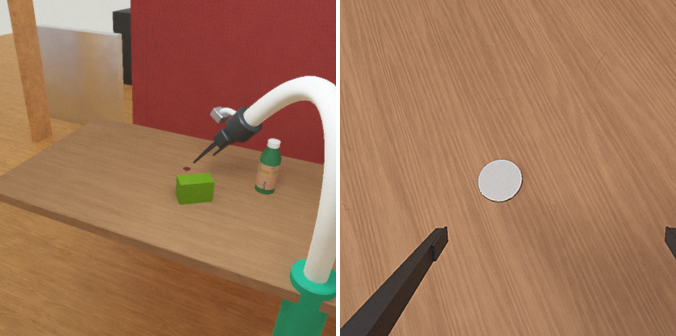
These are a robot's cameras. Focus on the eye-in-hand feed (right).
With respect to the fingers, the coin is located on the left.
